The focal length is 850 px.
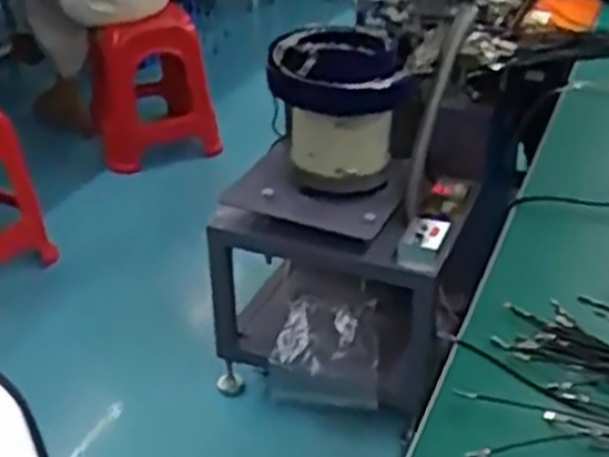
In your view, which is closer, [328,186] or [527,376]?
[527,376]

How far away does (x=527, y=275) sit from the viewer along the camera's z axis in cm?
136.8

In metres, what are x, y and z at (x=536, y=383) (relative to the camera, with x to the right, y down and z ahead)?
(0.245, 0.163, 0.888)

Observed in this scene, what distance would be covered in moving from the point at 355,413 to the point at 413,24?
0.821m

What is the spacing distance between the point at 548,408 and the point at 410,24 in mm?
1124

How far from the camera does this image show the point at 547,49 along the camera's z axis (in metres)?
1.519

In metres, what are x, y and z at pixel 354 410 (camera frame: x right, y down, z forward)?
(0.103, 0.378, 1.753)

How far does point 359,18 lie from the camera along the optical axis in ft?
6.472

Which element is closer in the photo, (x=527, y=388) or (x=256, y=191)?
(x=527, y=388)

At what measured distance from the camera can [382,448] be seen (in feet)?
5.685

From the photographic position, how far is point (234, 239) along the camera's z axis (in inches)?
65.14

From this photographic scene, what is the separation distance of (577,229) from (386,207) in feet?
1.527

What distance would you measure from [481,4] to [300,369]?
855mm

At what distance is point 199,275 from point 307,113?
123.9cm

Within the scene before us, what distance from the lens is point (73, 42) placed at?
2712 mm

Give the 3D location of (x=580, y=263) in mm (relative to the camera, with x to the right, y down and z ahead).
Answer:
(419, 53, 1273)

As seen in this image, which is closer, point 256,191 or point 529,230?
point 529,230

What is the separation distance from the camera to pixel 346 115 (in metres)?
1.524

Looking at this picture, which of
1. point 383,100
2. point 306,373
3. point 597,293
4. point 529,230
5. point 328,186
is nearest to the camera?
point 597,293

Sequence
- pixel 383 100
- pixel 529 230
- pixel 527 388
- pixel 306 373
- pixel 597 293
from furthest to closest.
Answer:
pixel 306 373 > pixel 383 100 > pixel 529 230 > pixel 597 293 > pixel 527 388

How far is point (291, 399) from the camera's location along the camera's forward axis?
1778mm

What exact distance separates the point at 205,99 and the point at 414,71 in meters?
1.207

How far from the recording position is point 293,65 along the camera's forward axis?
1495 millimetres
